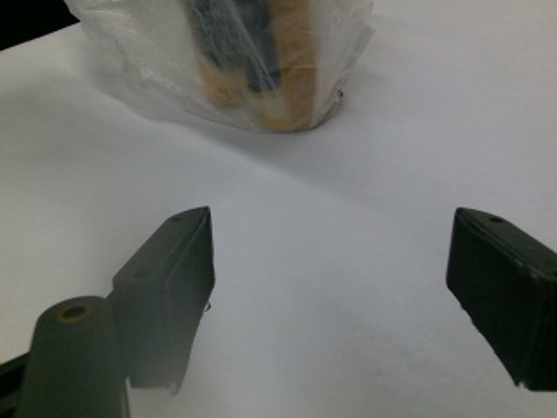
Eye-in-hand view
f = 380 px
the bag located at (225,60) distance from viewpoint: 0.25 metres
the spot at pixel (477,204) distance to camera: 0.19 metres
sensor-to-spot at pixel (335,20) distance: 0.22 metres
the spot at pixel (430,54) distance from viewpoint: 0.31 metres
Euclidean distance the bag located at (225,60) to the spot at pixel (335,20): 0.08 metres
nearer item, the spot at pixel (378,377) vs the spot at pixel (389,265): the spot at pixel (378,377)
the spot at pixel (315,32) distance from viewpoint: 0.21 metres
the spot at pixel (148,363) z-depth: 0.07 metres
